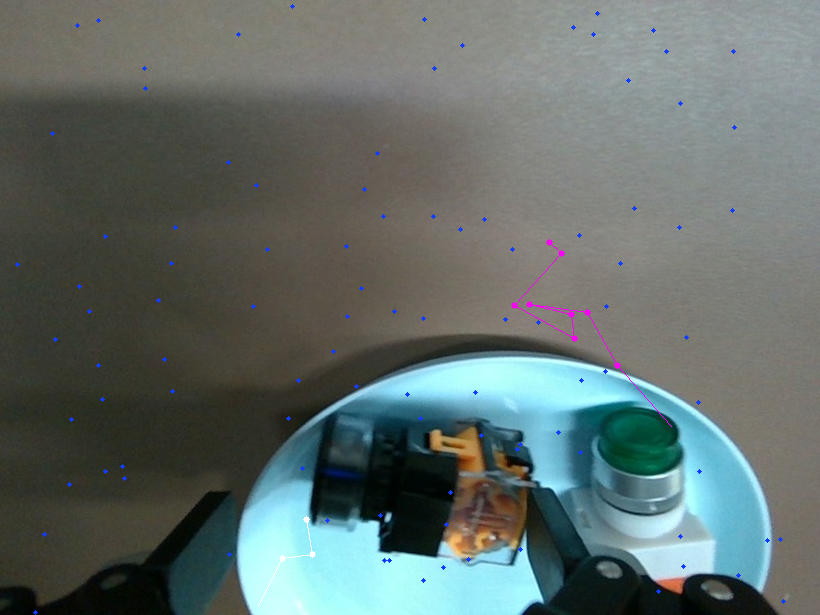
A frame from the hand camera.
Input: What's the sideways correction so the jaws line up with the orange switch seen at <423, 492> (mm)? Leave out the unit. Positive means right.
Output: +13
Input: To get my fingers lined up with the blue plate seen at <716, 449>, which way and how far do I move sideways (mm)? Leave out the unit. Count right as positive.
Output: +104
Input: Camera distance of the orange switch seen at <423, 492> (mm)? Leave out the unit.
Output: 136
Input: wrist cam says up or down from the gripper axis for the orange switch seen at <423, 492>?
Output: up
